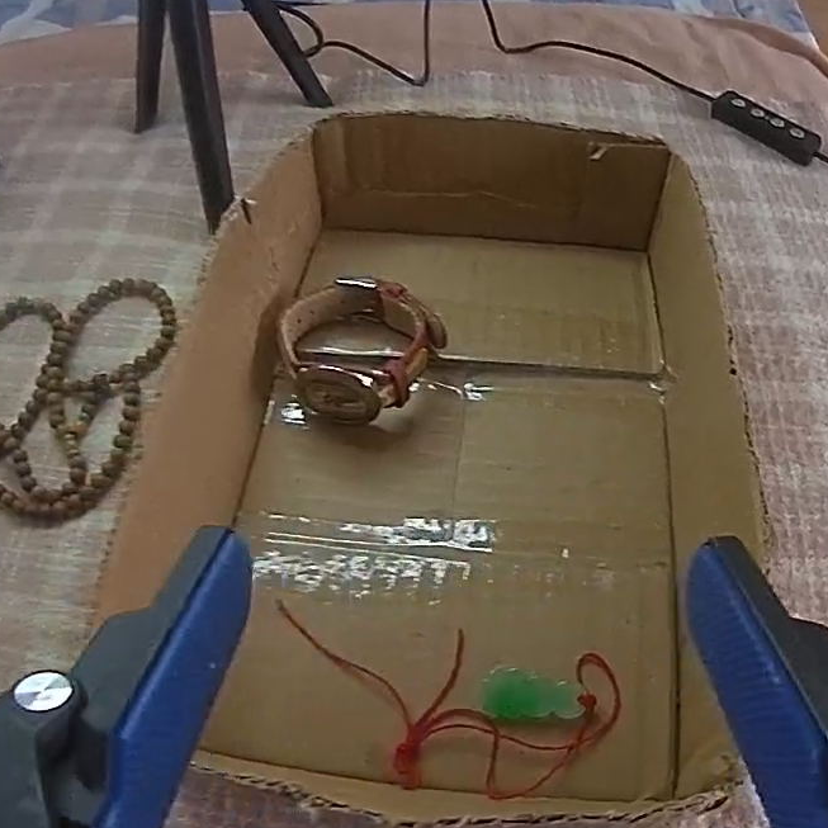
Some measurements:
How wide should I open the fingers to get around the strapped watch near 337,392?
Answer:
About 2.3 inches, judging by the image.
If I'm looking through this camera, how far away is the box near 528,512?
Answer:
10.6 inches.
